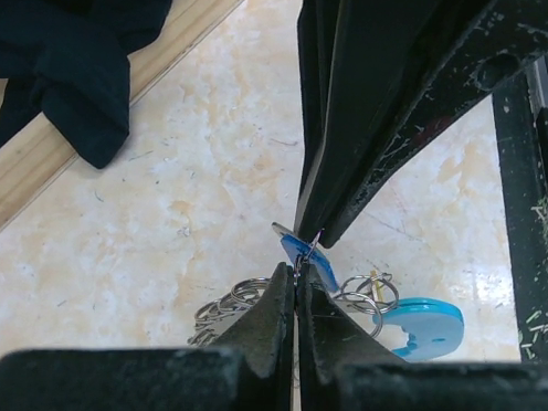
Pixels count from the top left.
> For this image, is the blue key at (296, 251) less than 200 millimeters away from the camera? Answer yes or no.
yes
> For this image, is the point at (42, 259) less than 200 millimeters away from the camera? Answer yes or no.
no
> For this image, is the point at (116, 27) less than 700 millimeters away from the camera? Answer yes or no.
yes
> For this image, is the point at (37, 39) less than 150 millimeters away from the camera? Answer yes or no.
no
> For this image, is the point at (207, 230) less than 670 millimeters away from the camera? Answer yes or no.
yes
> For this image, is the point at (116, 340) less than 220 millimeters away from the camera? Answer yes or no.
no
